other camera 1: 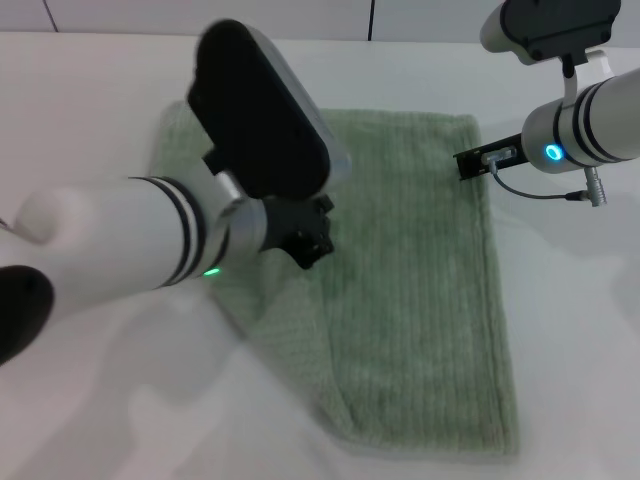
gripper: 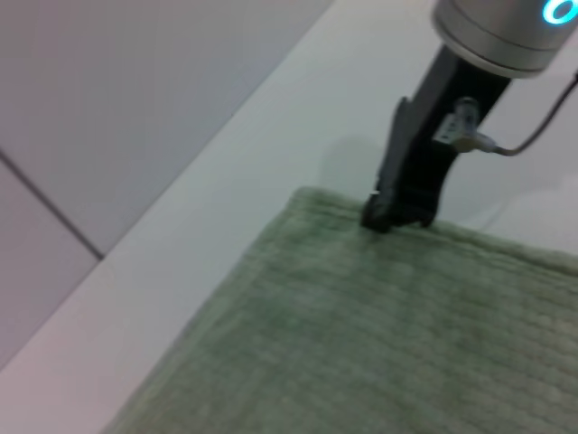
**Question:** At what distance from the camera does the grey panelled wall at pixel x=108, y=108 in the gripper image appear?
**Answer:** About 41 centimeters

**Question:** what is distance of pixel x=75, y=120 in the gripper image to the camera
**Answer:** About 40 centimeters

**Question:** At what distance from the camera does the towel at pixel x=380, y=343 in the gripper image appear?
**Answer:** About 32 centimeters

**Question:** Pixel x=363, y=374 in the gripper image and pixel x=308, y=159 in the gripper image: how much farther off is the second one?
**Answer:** About 14 centimeters

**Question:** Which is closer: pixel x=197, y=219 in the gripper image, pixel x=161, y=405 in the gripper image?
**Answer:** Pixel x=161, y=405 in the gripper image

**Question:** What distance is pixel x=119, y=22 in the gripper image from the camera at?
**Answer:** About 40 centimeters

